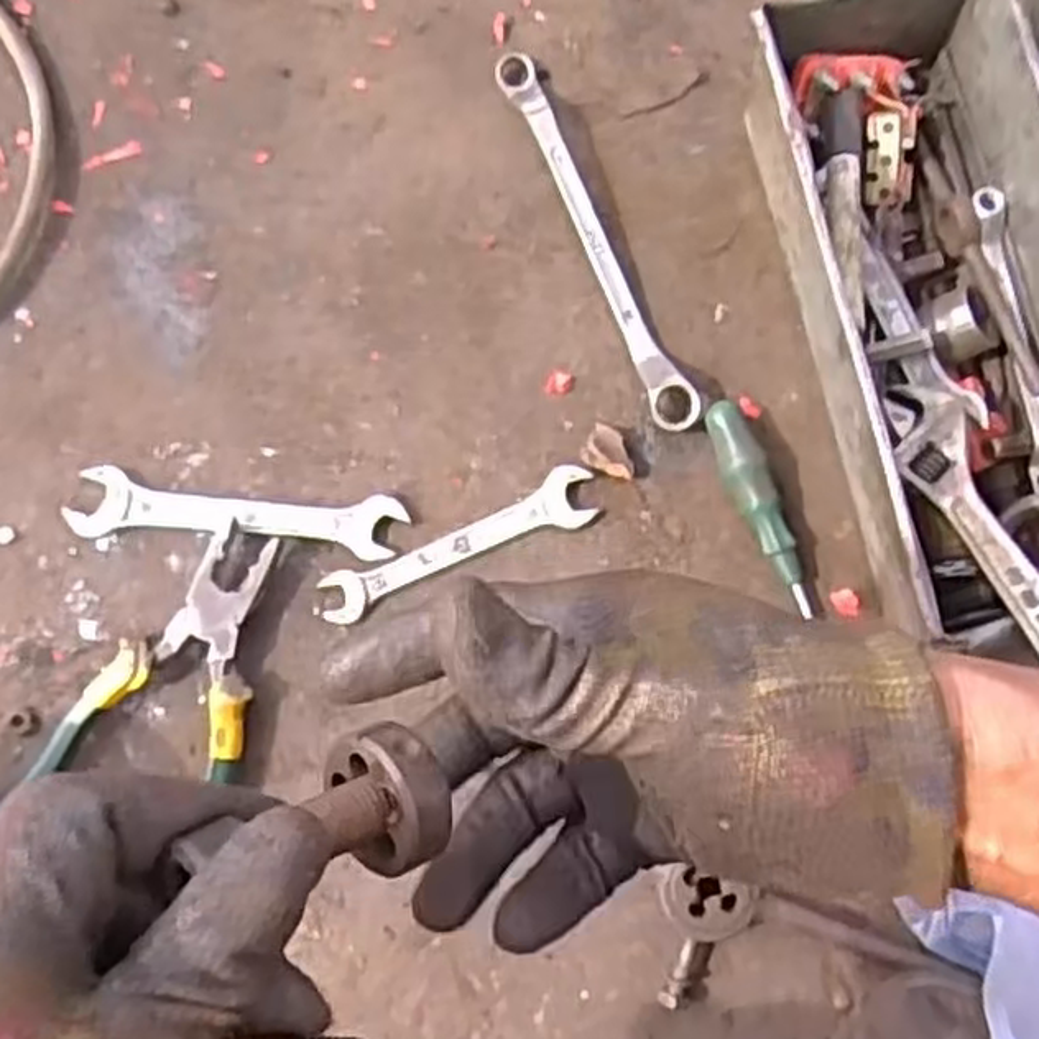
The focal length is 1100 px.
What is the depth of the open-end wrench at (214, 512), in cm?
57.8
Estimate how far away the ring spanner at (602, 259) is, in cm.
58.7
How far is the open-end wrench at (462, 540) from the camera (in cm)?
57.4
